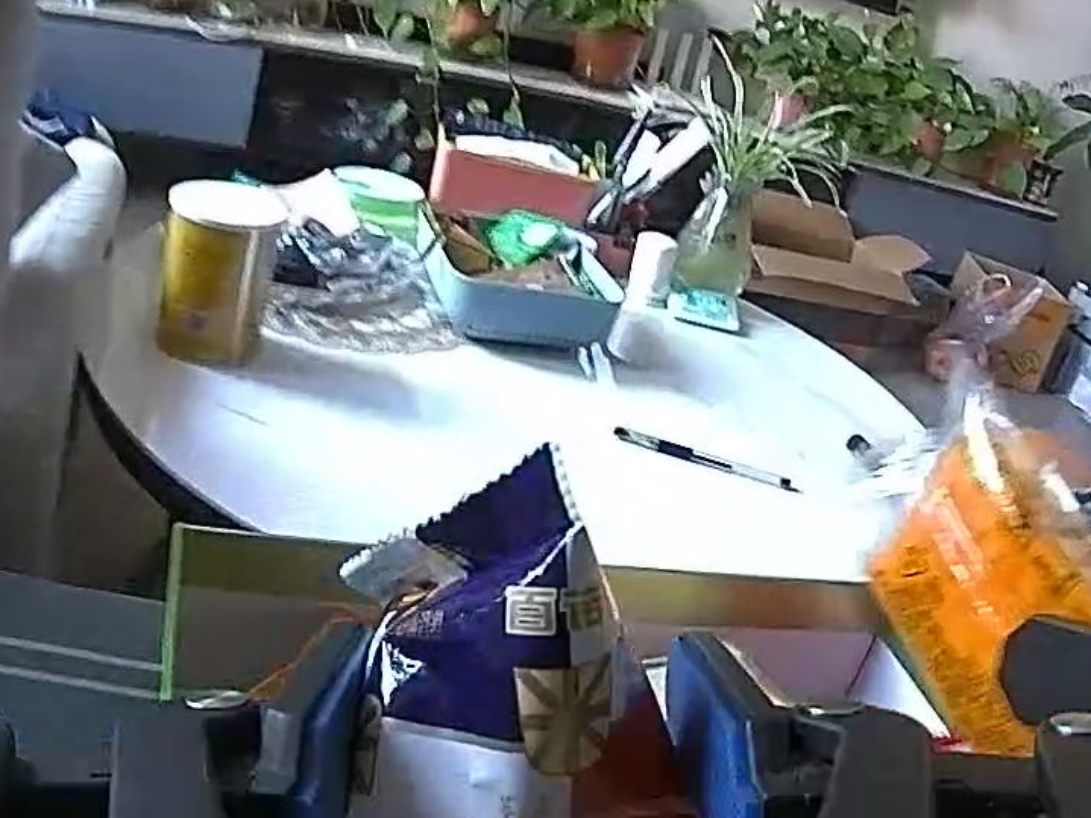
[request] Determine the physical width of the yellow can.
(A) 4.4 cm
(B) 14.0 cm
(C) 7.9 cm
(D) 2.5 cm
[reply] C
[request] What is the length of the yellow can at its widest or tallest, whichever is longer?
(A) 28.4 cm
(B) 13.1 cm
[reply] B
[request] Between the purple bag @ [515, 665] and the yellow can @ [219, 273], how far is it?
(A) 425.0 cm
(B) 67.9 cm
(C) 125.1 cm
(D) 230.6 cm
[reply] B
